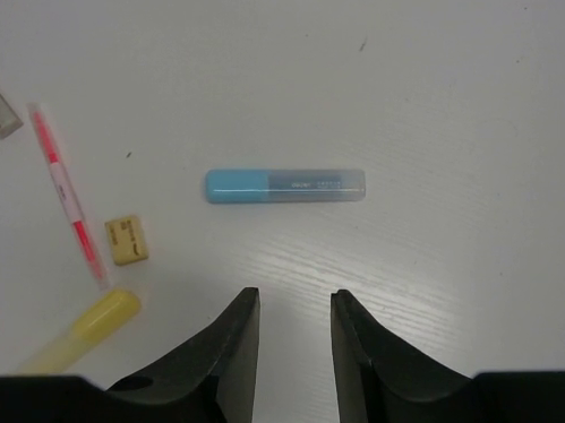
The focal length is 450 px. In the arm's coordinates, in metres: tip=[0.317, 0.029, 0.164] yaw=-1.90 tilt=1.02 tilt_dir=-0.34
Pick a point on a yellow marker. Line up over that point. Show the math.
Yellow marker: at (119, 304)
Spot straight below the gripper: (289, 303)
Offset right in the picture ≈ -0.119 m
Offset up in the picture ≈ -0.001 m
Picture right, in the arm's axes = (cos(yaw), sin(yaw)) = (cos(-1.90), sin(-1.90)) = (-0.323, -0.946)
Picture up, in the arm's axes = (-sin(yaw), cos(yaw)) = (0.946, -0.323)
Move = offset right × picture right + offset up × picture up = -0.119 × (-0.323, -0.946) + (-0.001) × (0.946, -0.323) = (0.037, 0.113) m
Target = tip + move = (0.317, 0.029) + (0.037, 0.113) = (0.354, 0.142) m
Length of the move = √(0.037² + 0.113²) = 0.119 m
Lined up already (within 0.02 m)? 0.119 ≥ 0.02, so no
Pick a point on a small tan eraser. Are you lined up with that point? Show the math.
Small tan eraser: at (127, 242)
Spot straight below the gripper: (289, 303)
Offset right in the picture ≈ -0.116 m
Offset up in the picture ≈ 0.043 m
Picture right, in the arm's axes = (cos(yaw), sin(yaw)) = (cos(-1.90), sin(-1.90)) = (-0.323, -0.946)
Picture up, in the arm's axes = (-sin(yaw), cos(yaw)) = (0.946, -0.323)
Move = offset right × picture right + offset up × picture up = -0.116 × (-0.323, -0.946) + 0.043 × (0.946, -0.323) = (0.078, 0.096) m
Target = tip + move = (0.317, 0.029) + (0.078, 0.096) = (0.395, 0.125) m
Length of the move = √(0.078² + 0.096²) = 0.124 m
Lined up (within 0.02 m)? 0.124 ≥ 0.02, so no
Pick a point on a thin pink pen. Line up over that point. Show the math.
Thin pink pen: at (66, 195)
Spot straight below the gripper: (289, 303)
Offset right in the picture ≈ -0.165 m
Offset up in the picture ≈ 0.079 m
Picture right, in the arm's axes = (cos(yaw), sin(yaw)) = (cos(-1.90), sin(-1.90)) = (-0.323, -0.946)
Picture up, in the arm's axes = (-sin(yaw), cos(yaw)) = (0.946, -0.323)
Move = offset right × picture right + offset up × picture up = -0.165 × (-0.323, -0.946) + 0.079 × (0.946, -0.323) = (0.128, 0.131) m
Target = tip + move = (0.317, 0.029) + (0.128, 0.131) = (0.445, 0.160) m
Length of the move = √(0.128² + 0.131²) = 0.183 m
Lined up already (within 0.02 m)? 0.183 ≥ 0.02, so no
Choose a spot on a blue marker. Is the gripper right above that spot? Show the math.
Blue marker: at (228, 186)
Spot straight below the gripper: (289, 303)
Offset right in the picture ≈ -0.044 m
Offset up in the picture ≈ 0.083 m
Picture right, in the arm's axes = (cos(yaw), sin(yaw)) = (cos(-1.90), sin(-1.90)) = (-0.323, -0.946)
Picture up, in the arm's axes = (-sin(yaw), cos(yaw)) = (0.946, -0.323)
Move = offset right × picture right + offset up × picture up = -0.044 × (-0.323, -0.946) + 0.083 × (0.946, -0.323) = (0.093, 0.015) m
Target = tip + move = (0.317, 0.029) + (0.093, 0.015) = (0.410, 0.044) m
Length of the move = √(0.093² + 0.015²) = 0.094 m
Lined up (within 0.02 m)? 0.094 ≥ 0.02, so no
